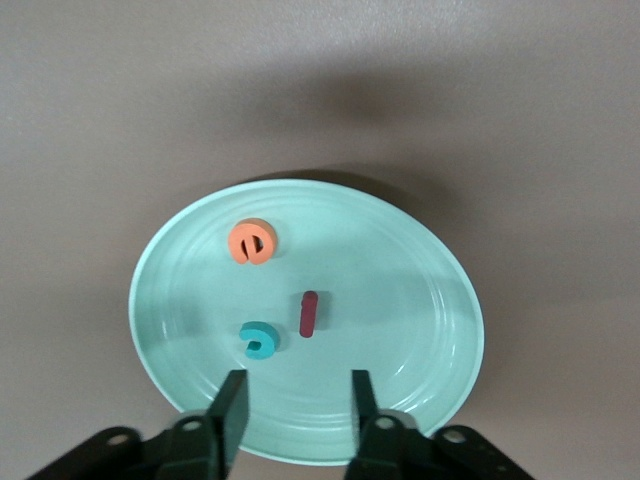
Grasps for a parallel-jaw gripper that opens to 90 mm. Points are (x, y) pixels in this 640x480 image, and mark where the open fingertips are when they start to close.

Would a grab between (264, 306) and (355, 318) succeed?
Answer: Yes

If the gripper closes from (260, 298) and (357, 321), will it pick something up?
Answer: Yes

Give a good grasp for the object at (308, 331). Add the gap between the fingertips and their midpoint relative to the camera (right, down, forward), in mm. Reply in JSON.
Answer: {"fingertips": [[282, 309], [334, 318]], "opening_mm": 31, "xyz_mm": [-8, 40, 226]}

